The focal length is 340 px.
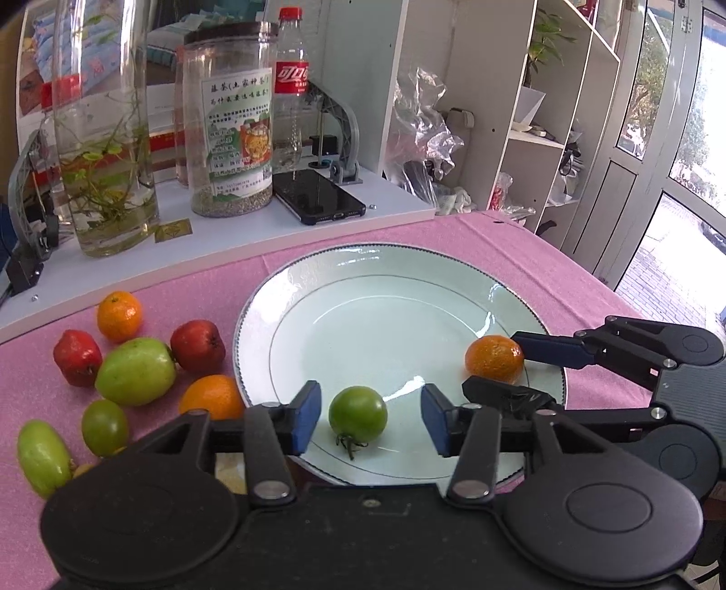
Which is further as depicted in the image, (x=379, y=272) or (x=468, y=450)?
(x=379, y=272)

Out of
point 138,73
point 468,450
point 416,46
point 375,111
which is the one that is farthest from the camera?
point 416,46

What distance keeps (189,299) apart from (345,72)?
1.432ft

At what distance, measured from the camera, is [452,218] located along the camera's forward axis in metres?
0.410

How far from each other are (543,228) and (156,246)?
4.055 ft

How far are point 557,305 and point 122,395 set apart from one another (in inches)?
14.06

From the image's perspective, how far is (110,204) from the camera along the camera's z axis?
22.5 cm

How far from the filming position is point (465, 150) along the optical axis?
0.669 m

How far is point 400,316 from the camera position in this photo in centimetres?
24.3

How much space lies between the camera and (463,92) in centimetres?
61.9

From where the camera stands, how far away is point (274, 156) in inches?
15.90

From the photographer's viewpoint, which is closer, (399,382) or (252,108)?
(399,382)

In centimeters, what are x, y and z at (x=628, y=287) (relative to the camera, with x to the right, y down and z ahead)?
(117.7, -10.6, 121.4)

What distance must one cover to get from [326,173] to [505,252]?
26.2 cm

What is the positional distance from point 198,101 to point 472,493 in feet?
1.100

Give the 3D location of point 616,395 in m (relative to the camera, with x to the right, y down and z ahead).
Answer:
(0.198, 0.068, 0.213)

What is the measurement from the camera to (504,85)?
534 millimetres

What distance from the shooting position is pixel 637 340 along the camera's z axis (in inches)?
5.85

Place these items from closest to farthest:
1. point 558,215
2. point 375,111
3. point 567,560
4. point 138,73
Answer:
point 567,560 < point 138,73 < point 375,111 < point 558,215

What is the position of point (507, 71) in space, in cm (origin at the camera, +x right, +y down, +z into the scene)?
(27.6, -48.2, 51.4)

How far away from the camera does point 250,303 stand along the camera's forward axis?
19.6cm

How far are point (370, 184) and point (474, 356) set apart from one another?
306 mm

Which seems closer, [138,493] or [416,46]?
[138,493]
